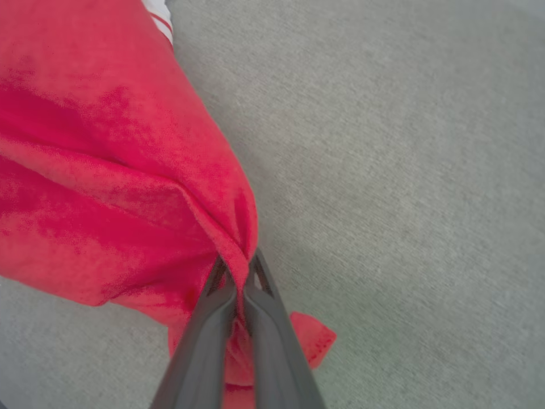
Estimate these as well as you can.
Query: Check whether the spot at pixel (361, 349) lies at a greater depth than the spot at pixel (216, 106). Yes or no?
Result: no
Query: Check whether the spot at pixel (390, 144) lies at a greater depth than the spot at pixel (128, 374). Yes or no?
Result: yes
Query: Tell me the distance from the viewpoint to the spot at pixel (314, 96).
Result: about 0.192 meters
